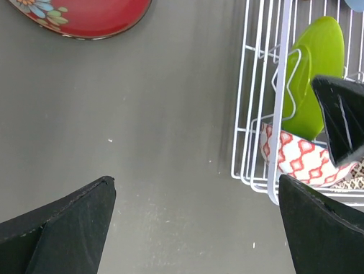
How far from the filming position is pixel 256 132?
15.31 inches

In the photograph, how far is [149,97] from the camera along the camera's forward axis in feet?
1.09

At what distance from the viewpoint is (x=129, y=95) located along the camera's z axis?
324 millimetres

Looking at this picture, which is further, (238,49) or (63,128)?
(238,49)

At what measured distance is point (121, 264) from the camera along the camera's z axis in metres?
0.32

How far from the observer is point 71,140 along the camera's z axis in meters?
0.30

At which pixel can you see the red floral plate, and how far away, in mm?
(75, 2), 288 mm

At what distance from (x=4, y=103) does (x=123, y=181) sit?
14.0cm

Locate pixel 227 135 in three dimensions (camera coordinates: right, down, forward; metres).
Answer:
(0.062, -0.002, 0.378)

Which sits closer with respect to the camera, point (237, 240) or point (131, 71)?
point (131, 71)

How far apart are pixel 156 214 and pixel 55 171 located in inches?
4.85

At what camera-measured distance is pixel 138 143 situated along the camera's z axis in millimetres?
329

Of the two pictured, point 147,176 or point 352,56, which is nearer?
point 147,176

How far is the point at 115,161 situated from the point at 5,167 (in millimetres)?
105

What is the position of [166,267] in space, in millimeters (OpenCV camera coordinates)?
(-19, 160, 341)

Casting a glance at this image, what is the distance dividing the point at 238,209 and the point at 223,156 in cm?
7.8

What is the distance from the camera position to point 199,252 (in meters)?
0.36

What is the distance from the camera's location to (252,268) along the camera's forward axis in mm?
393
